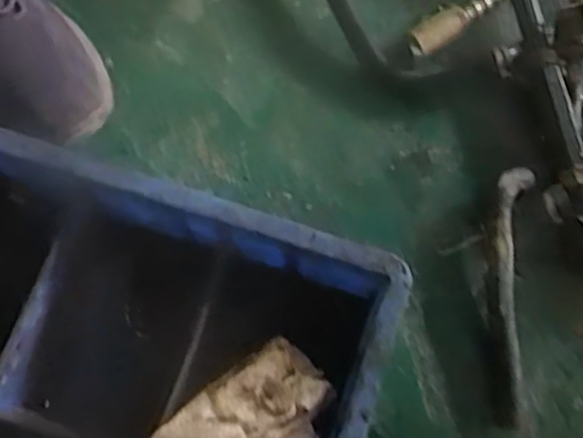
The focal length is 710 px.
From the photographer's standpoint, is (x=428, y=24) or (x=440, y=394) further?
(x=428, y=24)

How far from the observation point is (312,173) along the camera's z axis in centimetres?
53.8

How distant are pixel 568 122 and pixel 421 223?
0.13m

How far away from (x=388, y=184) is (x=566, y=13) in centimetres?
19.0

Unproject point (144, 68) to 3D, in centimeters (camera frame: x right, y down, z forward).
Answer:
(-11.7, -12.0, 56.4)

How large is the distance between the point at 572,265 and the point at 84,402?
0.36m

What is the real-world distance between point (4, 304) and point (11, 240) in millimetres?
45

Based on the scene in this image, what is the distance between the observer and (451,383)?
1.622ft

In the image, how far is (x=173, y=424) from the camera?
41.7 cm

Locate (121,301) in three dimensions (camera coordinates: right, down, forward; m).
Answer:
(-0.120, 0.058, 0.510)

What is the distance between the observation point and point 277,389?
1.406 ft

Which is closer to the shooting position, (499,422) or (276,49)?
(499,422)

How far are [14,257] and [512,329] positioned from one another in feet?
1.16

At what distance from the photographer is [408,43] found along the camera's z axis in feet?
1.80

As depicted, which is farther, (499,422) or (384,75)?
(384,75)

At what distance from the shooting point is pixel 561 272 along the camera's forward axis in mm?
516

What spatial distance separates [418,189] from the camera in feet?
1.75

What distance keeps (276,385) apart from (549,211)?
0.25 metres

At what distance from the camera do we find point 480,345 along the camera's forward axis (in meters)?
0.49

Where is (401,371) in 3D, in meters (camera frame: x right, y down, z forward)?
(0.078, 0.107, 0.500)

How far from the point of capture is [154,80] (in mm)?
561
